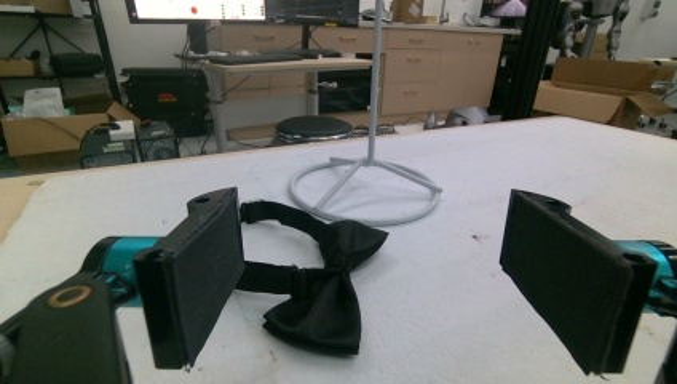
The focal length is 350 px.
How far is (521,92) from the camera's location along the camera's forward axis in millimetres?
1634

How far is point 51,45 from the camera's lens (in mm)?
2405

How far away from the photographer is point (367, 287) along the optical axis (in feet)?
0.658

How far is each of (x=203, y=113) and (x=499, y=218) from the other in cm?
265.9

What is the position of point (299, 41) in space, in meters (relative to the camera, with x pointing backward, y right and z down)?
(-2.418, -0.275, -1.046)

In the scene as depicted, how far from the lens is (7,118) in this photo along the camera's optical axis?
5.959 ft

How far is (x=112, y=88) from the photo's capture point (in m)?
2.381

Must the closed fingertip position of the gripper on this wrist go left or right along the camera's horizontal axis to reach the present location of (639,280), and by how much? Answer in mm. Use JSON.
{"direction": "right", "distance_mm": 44}

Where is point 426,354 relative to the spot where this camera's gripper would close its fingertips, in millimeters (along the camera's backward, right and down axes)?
(-47, 31, 68)

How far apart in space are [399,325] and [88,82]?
2987 mm

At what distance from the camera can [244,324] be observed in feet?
0.567

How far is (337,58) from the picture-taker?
1.858 meters

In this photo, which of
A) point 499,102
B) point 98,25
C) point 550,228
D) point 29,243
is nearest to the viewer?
point 550,228

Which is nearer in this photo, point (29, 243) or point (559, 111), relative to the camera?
point (29, 243)

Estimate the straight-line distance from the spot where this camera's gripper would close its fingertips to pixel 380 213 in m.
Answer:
0.172

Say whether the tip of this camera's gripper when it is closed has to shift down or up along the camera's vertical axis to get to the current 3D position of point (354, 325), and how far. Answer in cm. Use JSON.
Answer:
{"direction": "down", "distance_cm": 5.6}

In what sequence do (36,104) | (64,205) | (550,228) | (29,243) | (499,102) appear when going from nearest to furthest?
(550,228), (29,243), (64,205), (36,104), (499,102)

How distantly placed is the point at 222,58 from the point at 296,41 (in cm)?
115.6

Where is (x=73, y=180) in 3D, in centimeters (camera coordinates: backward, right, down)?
(-32.7, -25.3, -1.2)

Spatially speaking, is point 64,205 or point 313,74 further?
point 313,74

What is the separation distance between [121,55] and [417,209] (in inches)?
119.07

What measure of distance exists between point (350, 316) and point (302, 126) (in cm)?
126.6

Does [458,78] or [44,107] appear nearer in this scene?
[44,107]

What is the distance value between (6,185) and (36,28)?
9.472 feet

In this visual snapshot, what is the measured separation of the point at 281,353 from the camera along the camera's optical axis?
0.158 metres

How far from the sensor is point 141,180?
1.085 ft

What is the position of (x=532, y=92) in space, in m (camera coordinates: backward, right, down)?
(-1.623, 0.912, -0.471)
